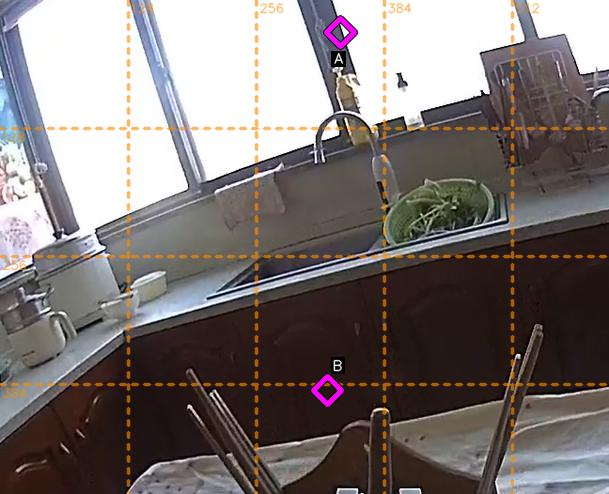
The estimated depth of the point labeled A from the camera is 6.3 ft.
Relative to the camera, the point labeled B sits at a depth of 4.7 ft.
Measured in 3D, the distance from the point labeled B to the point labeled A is 4.0 ft.
